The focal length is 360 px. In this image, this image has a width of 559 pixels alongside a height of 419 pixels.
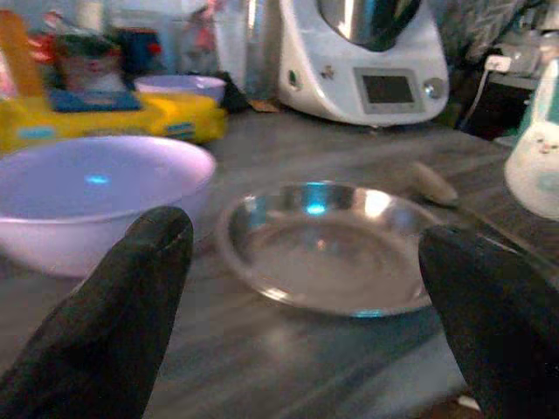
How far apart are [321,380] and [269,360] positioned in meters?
0.03

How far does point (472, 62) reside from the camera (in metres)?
0.77

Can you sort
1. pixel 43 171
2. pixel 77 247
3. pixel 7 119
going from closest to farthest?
pixel 77 247, pixel 43 171, pixel 7 119

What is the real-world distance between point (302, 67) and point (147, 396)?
541mm

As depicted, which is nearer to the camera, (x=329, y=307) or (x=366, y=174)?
(x=329, y=307)

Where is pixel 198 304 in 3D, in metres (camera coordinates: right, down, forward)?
(-0.049, 0.057, 0.208)

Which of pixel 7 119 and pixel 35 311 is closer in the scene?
pixel 35 311

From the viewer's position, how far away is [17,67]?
17.14 inches

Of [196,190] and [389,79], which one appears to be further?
[389,79]

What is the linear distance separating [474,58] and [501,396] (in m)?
0.87

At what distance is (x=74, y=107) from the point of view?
1.215ft

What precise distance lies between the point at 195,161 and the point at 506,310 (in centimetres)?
22.9

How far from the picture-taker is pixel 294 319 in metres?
0.20

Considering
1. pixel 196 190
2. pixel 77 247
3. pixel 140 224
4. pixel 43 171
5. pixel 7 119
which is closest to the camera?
pixel 140 224

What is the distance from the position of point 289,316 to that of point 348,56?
0.49 metres

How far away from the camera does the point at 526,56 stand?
71.4 centimetres

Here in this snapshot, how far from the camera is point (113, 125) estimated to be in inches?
14.53

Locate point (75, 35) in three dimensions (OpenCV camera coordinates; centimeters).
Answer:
(-29.3, -24.7, 49.7)

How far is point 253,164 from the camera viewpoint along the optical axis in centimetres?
41.6

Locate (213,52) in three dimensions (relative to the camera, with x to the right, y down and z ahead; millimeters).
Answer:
(-125, -287, 646)

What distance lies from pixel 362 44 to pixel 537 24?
1.421ft

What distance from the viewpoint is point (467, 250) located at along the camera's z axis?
0.260 ft

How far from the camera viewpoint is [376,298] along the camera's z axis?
0.21 meters
